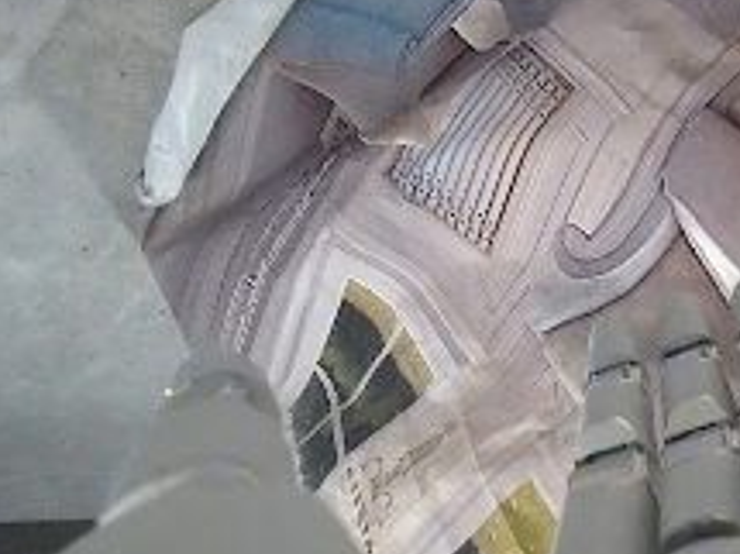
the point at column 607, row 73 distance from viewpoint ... 25.3 inches
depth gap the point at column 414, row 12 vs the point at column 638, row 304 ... 10.1 inches
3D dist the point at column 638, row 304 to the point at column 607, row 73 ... 7.1 inches
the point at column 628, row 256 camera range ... 25.4 inches
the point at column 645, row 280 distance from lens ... 24.9 inches
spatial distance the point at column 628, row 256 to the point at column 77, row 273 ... 33.7 inches
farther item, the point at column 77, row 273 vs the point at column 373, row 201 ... the point at column 77, row 273
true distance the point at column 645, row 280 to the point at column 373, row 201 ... 11.8 inches
